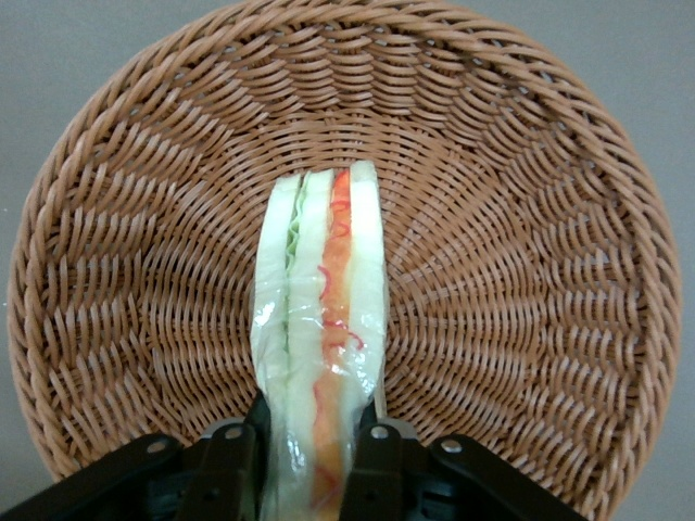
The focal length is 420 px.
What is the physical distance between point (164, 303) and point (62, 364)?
0.171ft

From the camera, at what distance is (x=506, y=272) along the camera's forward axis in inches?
8.60

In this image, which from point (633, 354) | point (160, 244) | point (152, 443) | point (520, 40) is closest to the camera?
point (152, 443)

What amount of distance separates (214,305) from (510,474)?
16.9 cm

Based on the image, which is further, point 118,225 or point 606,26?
point 606,26

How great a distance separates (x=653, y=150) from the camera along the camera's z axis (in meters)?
0.230

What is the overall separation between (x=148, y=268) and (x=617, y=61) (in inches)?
10.76

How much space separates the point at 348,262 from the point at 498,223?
0.104m

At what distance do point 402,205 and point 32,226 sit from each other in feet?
0.549

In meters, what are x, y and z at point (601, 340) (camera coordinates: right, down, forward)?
(0.119, 0.035, 0.200)

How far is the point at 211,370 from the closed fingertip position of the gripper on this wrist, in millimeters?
89

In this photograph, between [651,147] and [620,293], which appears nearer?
[620,293]

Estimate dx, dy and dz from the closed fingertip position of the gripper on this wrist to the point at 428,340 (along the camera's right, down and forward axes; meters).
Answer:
(0.054, -0.013, 0.060)

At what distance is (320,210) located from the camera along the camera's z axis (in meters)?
0.161

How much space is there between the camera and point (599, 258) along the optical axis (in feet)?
0.633

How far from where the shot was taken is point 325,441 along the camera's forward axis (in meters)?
0.130

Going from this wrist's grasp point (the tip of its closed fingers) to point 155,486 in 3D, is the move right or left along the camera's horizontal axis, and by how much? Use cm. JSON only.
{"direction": "left", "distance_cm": 3.6}

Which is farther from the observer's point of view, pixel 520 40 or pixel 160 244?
pixel 160 244

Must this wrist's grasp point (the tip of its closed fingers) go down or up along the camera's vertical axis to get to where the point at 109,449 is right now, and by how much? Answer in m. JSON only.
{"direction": "down", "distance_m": 0.038}

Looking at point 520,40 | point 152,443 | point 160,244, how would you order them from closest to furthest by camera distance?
point 152,443
point 520,40
point 160,244

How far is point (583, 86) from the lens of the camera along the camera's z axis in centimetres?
16.9

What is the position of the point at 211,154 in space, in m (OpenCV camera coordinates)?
(-0.071, -0.057, 0.214)

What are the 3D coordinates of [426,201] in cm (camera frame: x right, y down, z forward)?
(3.9, -3.3, 21.5)

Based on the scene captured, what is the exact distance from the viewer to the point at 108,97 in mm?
171

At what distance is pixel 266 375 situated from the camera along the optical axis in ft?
0.451

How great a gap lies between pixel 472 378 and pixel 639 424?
7.5cm

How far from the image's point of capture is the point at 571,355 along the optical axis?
213 mm
